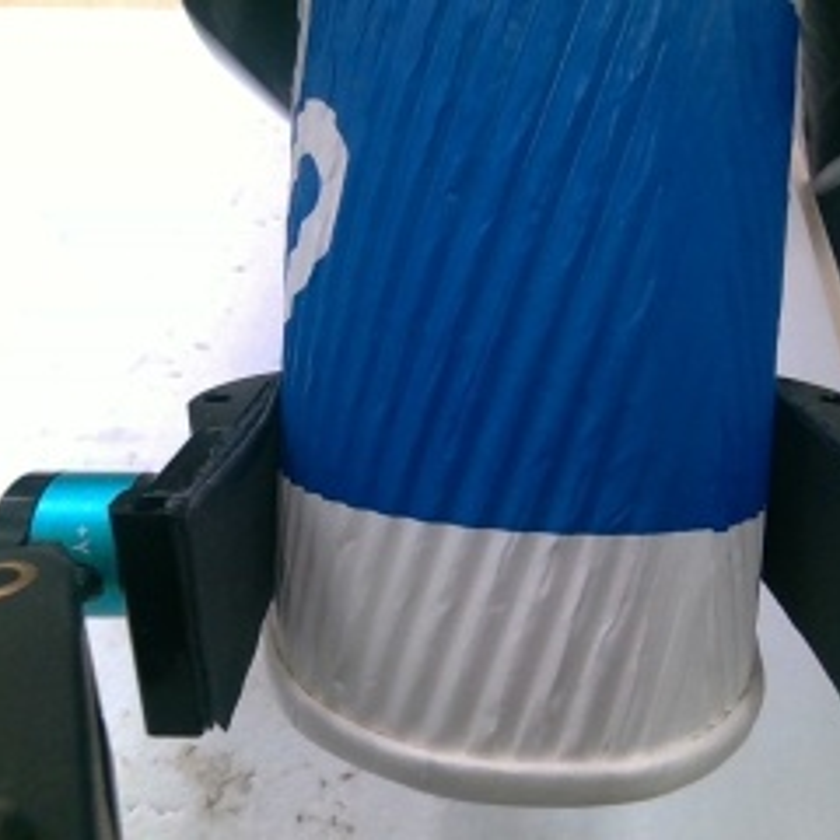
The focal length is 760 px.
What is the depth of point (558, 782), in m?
0.075
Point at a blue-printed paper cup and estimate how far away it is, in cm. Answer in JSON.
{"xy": [537, 218], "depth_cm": 7.2}
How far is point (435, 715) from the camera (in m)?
0.077
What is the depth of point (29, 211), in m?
0.329
